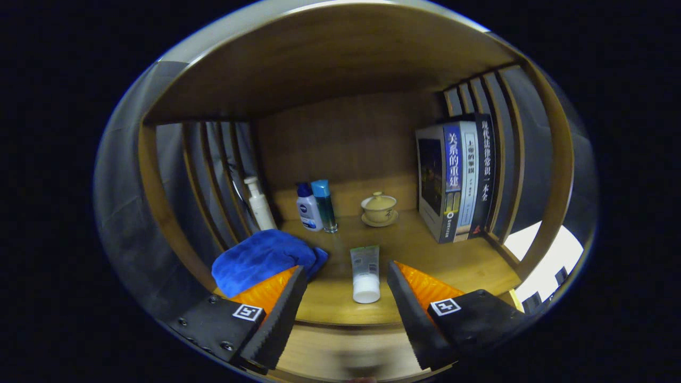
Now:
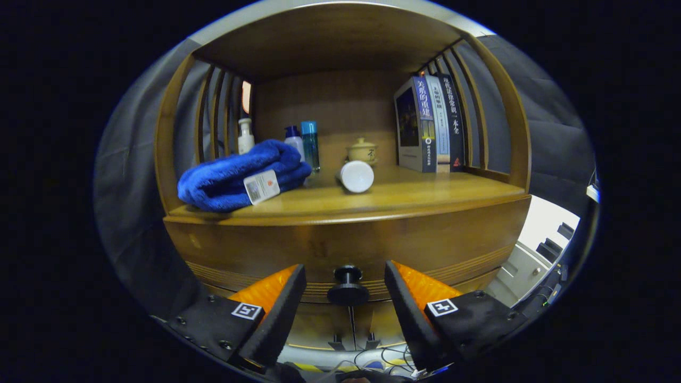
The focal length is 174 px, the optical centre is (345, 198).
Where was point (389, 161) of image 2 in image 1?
[408, 208]
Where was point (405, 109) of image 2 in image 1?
[429, 163]
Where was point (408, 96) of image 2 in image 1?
[435, 150]
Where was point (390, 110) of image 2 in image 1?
[411, 150]
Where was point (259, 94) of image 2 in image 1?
[260, 131]
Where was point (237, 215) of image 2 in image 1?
hidden
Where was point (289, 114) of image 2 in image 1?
[297, 157]
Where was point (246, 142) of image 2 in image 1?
[259, 204]
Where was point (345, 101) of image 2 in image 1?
[358, 141]
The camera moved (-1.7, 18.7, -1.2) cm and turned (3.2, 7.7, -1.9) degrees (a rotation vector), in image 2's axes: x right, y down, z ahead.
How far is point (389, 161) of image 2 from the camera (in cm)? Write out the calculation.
Match in image 1: (408, 208)
Lens distortion: too large to triangulate
Depth by eye ≈ 50.5 cm
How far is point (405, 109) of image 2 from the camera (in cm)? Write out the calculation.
Match in image 1: (429, 163)
Lens distortion: too large to triangulate
Depth by eye ≈ 35.5 cm
